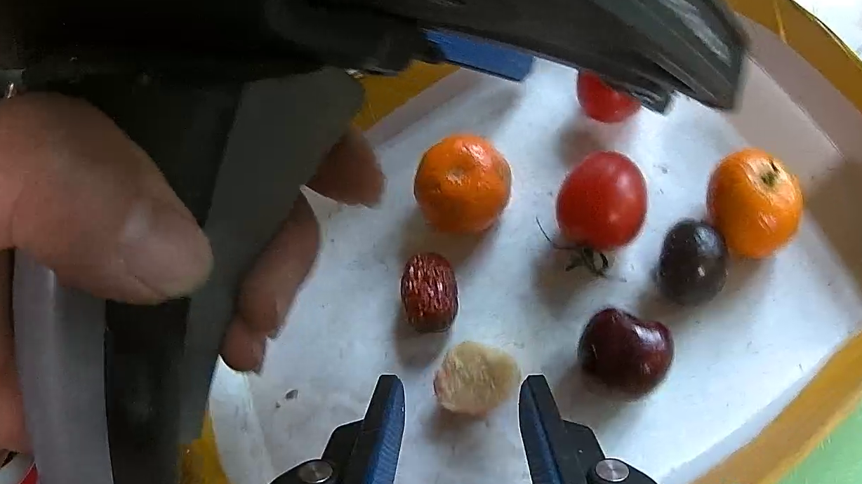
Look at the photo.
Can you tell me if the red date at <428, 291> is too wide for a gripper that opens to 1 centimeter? Yes
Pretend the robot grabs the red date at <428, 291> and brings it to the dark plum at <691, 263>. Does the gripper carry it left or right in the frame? right
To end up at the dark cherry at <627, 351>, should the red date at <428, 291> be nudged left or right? right
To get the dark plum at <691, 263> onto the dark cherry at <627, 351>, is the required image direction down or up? down
